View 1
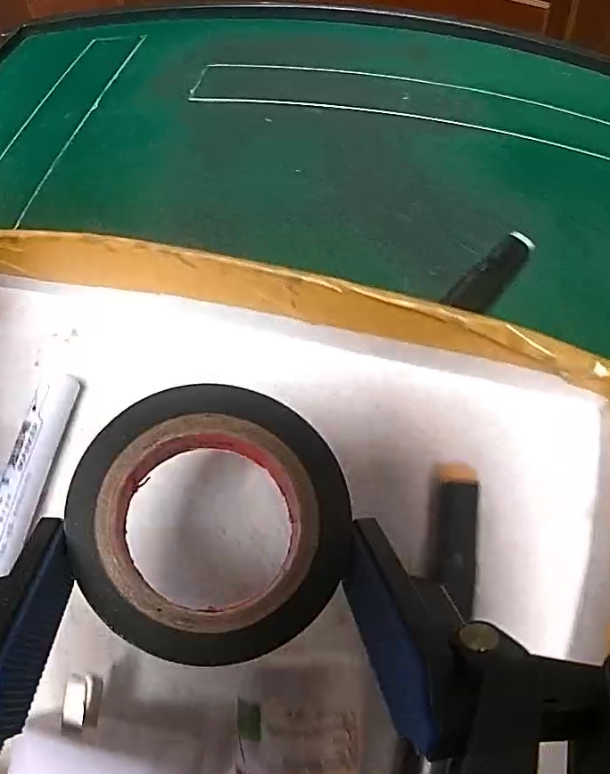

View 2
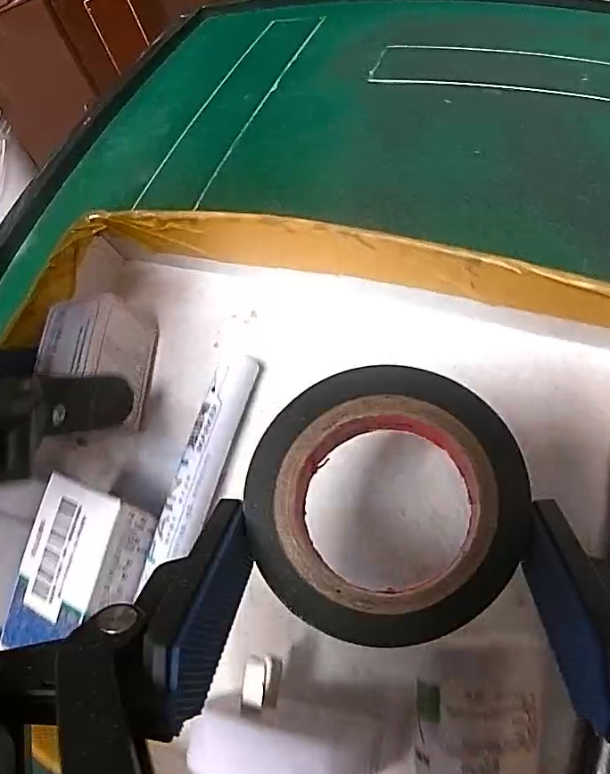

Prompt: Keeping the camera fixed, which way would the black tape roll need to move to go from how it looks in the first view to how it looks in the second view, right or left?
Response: Right.

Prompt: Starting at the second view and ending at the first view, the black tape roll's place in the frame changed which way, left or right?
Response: Left.

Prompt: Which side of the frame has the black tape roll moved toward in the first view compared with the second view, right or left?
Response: Left.

